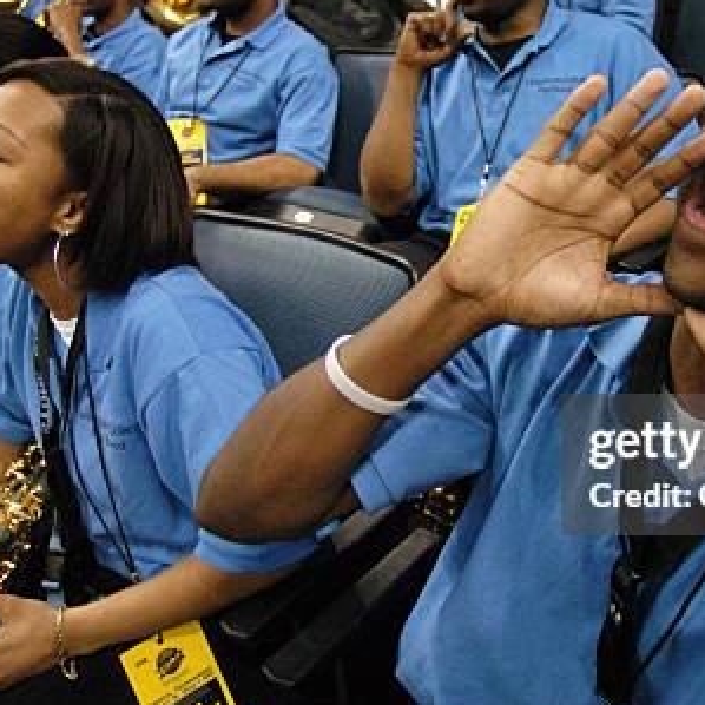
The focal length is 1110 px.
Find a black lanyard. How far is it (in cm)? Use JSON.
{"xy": [67, 456], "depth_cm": 115.9}
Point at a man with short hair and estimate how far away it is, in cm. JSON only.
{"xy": [489, 74], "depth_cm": 192.1}
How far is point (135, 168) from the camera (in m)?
1.135
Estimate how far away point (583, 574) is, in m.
0.864
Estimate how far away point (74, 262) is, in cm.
113.9
